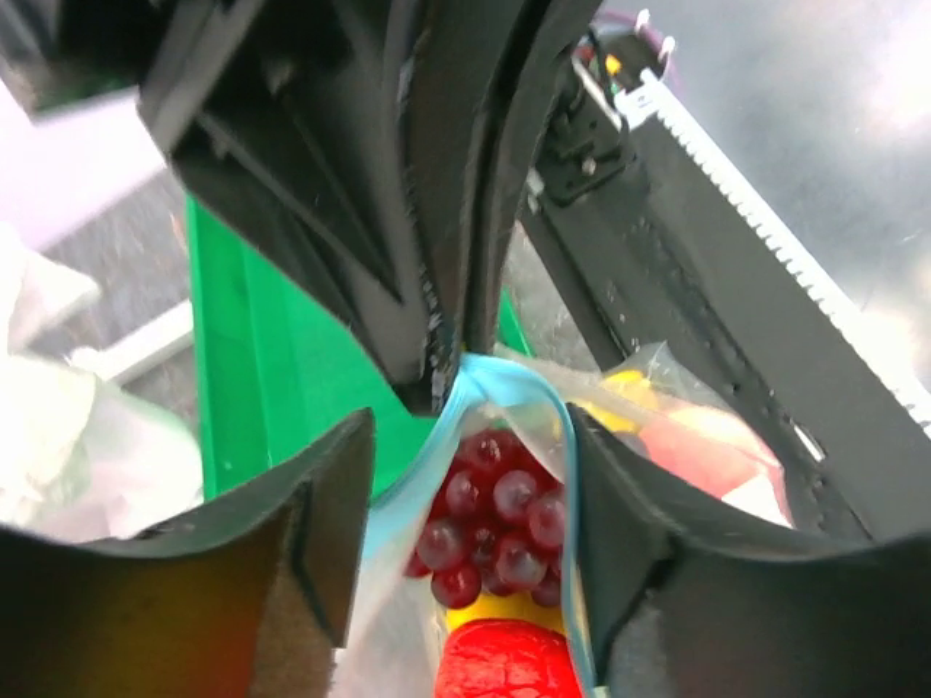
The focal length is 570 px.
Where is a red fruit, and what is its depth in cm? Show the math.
Pixel: (457, 588)
Endpoints: (452, 570), (463, 606)
Apparent size = sqrt((463 - 452)**2 + (606 - 570)**2) = 38 px
True size ~ 1.4 cm
Depth = focal length * true size / apparent size = 570 * 1.4 / 38 = 21.0 cm
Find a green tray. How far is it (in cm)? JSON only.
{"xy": [282, 371], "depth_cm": 48.4}
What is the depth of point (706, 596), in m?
0.060
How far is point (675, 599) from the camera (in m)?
0.070
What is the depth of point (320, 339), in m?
0.482
